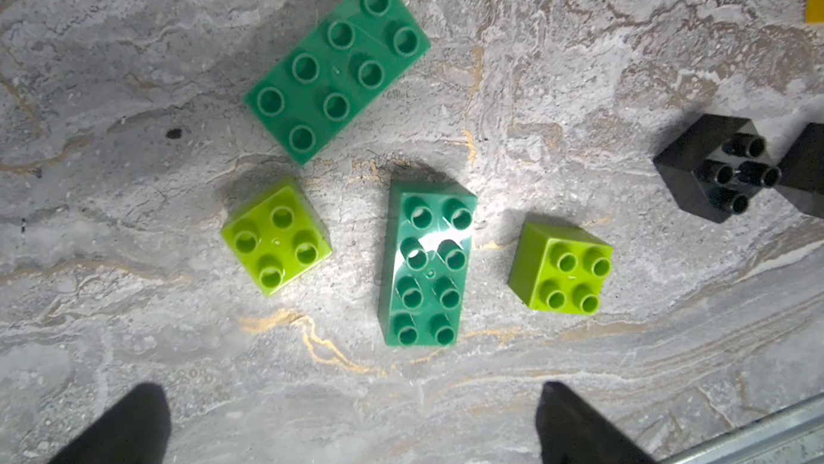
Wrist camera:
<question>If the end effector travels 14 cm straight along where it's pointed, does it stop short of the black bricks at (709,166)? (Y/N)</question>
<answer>N</answer>
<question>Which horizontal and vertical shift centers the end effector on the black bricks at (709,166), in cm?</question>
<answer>right by 14.6 cm / up by 2.0 cm</answer>
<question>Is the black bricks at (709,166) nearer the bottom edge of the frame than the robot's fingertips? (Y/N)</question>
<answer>N</answer>
